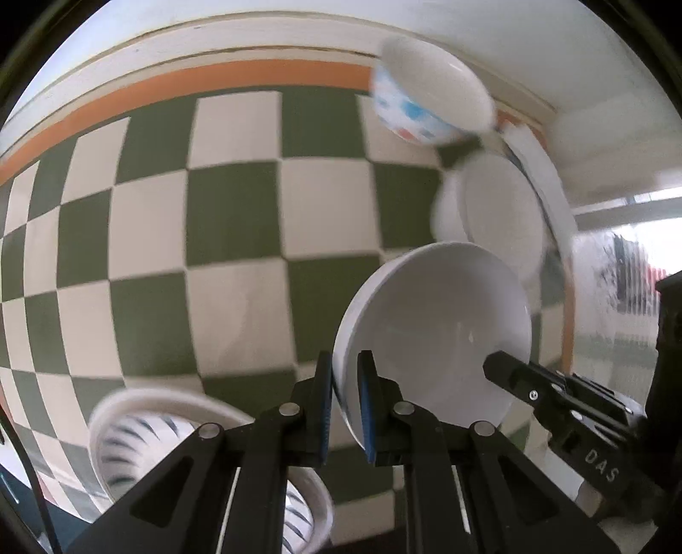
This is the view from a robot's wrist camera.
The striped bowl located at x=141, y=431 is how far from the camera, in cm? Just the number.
14.2
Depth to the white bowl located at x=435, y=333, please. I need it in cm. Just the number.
15.5
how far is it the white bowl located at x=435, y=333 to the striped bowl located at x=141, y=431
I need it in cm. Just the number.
23.9
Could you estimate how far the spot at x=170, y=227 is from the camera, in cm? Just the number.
18.1
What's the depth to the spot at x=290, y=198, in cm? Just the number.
20.9
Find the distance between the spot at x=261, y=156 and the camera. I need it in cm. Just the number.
20.1
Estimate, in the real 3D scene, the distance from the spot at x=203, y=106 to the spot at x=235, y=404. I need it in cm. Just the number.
27.9
